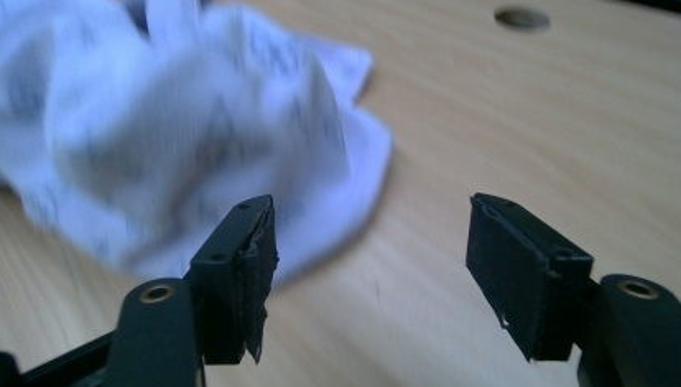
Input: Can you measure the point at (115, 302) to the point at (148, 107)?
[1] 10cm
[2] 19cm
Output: 1
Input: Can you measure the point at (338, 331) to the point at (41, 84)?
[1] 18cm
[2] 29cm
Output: 1
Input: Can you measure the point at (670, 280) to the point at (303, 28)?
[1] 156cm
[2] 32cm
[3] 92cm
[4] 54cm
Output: 2
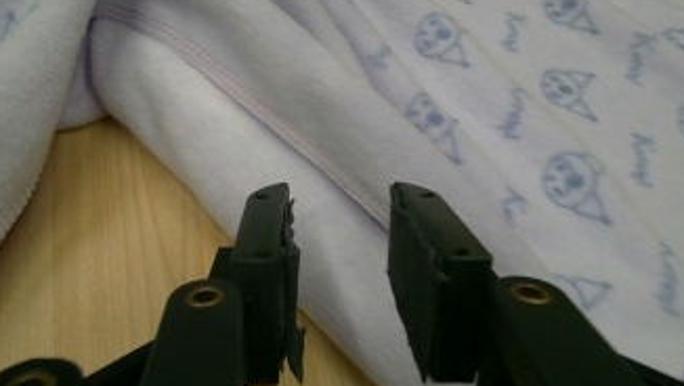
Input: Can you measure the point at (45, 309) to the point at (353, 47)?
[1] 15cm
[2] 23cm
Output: 1
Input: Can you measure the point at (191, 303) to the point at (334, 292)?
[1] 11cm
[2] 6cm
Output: 2
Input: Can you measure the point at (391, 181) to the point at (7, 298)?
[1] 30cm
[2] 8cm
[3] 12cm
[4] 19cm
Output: 3
